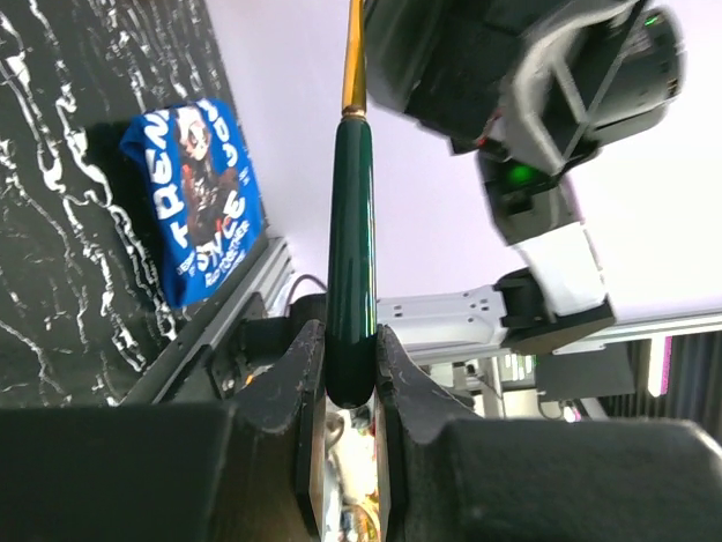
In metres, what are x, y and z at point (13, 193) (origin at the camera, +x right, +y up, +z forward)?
(-0.231, 0.051, 0.295)

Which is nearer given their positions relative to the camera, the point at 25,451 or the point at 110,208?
the point at 25,451

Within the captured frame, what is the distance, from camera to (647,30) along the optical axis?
0.818 feet

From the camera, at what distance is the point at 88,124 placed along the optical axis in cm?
37.7

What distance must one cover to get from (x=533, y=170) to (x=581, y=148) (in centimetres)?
3.4

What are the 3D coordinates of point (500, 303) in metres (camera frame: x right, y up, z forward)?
(0.164, -0.038, 0.527)

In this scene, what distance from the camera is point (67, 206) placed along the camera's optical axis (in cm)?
34.0

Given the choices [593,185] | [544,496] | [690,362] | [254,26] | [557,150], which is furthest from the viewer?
[690,362]

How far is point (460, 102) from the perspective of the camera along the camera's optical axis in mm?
207

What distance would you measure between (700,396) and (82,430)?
10.499ft

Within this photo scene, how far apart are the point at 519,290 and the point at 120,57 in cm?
48.7

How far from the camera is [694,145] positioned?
0.740 m

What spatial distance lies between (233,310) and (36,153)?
31.2cm

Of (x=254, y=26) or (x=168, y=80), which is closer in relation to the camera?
(x=168, y=80)

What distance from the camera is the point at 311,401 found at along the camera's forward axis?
0.090 meters

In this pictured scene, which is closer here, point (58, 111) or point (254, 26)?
point (58, 111)

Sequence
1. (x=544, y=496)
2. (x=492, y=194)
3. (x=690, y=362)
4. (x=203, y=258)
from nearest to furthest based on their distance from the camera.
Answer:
(x=544, y=496), (x=492, y=194), (x=203, y=258), (x=690, y=362)

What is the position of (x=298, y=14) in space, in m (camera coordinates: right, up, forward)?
(-0.098, 0.402, 0.702)

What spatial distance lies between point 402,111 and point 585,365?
41.02 inches

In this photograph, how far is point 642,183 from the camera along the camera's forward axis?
77.2 centimetres

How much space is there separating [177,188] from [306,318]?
0.213 meters

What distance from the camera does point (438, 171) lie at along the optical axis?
0.792 metres

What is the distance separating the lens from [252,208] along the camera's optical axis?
2.089 feet
